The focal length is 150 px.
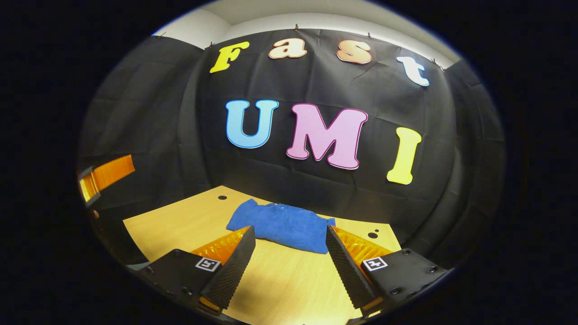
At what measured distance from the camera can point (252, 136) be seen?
2.565 feet

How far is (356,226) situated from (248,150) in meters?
0.769

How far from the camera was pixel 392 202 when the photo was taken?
1.951ft

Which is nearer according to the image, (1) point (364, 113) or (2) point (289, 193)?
(1) point (364, 113)

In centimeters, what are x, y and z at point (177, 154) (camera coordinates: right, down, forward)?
(-81.1, -9.8, 81.5)

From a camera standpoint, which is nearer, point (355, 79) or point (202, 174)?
point (355, 79)

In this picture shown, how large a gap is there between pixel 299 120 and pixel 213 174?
76.7 cm

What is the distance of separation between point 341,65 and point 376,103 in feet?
1.021

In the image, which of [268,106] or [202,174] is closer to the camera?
[268,106]

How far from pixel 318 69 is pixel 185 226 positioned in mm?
1073

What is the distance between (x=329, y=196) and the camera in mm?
721

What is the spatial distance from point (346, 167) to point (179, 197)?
3.963ft

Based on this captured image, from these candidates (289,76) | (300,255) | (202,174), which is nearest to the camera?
(300,255)

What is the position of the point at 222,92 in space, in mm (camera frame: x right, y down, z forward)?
(-453, -558, 779)

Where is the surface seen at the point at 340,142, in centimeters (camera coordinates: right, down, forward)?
(23.5, -12.3, 63.9)

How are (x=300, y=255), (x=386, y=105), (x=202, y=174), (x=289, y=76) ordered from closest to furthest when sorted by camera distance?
1. (x=300, y=255)
2. (x=386, y=105)
3. (x=289, y=76)
4. (x=202, y=174)

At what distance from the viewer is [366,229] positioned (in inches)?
23.06

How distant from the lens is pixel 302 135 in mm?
698

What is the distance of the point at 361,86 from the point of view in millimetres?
567

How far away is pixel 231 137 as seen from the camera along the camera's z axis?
822mm

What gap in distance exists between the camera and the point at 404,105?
0.507 m

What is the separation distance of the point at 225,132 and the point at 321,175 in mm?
652

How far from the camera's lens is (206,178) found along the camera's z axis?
99.6 centimetres
